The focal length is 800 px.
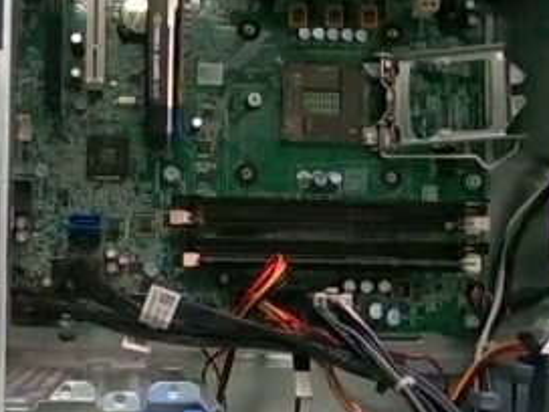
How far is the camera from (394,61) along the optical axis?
1.420ft

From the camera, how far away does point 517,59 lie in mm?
428

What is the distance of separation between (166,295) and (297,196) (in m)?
0.116

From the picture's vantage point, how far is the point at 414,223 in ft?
1.390

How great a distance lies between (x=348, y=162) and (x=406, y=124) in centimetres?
3.4

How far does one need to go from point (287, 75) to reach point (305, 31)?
2.5cm

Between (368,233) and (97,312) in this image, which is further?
(368,233)

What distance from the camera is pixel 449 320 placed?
43.1cm

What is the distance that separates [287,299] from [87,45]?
0.160 metres

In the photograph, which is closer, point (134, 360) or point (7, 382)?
point (7, 382)

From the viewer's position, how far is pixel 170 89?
34.5cm

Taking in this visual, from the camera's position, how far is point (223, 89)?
16.57 inches

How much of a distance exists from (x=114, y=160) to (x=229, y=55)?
0.265 ft

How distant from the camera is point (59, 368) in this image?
37.9 centimetres

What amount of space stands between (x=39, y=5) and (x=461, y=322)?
0.273 meters

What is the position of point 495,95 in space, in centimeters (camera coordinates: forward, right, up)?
(42.0, 10.6, 5.3)

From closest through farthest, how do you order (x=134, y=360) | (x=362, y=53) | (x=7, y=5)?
(x=7, y=5)
(x=134, y=360)
(x=362, y=53)

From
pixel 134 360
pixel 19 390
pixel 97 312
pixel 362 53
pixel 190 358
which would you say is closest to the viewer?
pixel 19 390

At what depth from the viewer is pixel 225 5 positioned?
16.77 inches

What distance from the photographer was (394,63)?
0.433 metres

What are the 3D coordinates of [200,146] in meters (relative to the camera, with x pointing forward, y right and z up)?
(0.416, -0.038, 0.030)

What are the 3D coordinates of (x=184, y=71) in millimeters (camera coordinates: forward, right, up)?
(418, -47, 69)

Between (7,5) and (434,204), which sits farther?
(434,204)
